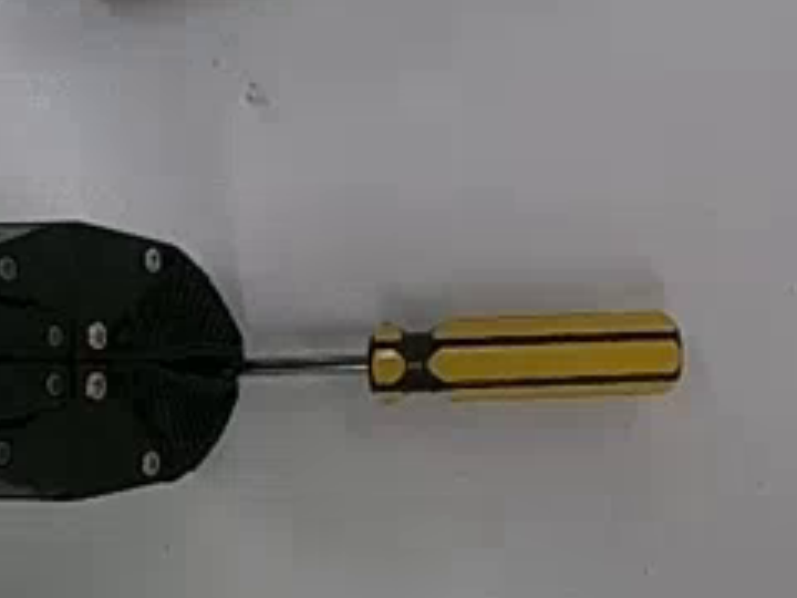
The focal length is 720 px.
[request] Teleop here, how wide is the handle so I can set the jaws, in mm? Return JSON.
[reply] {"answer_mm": 19}
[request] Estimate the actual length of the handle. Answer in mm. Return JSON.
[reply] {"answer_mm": 75}
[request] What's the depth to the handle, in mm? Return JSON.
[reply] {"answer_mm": 171}
